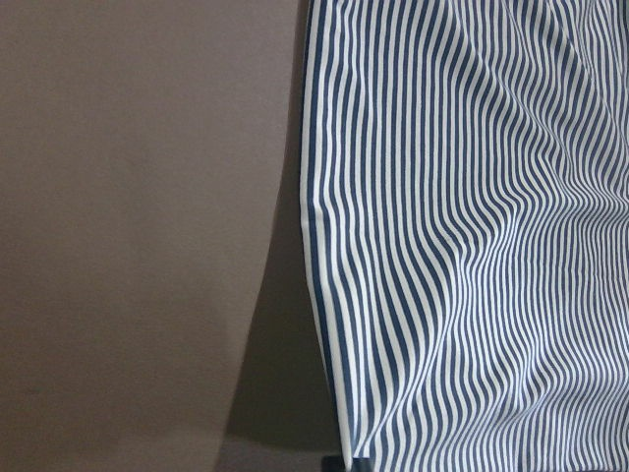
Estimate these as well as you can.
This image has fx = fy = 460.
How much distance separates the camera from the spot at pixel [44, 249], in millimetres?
Somewhere near 153 millimetres.
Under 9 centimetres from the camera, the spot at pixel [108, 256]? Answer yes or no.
No
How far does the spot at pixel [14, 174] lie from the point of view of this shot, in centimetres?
I'd say 15.2 centimetres.
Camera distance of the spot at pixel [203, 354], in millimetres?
That's 175 millimetres.
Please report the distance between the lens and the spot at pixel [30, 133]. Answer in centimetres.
About 15.5 centimetres.
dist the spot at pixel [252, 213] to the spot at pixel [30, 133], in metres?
They're about 0.083 metres apart.
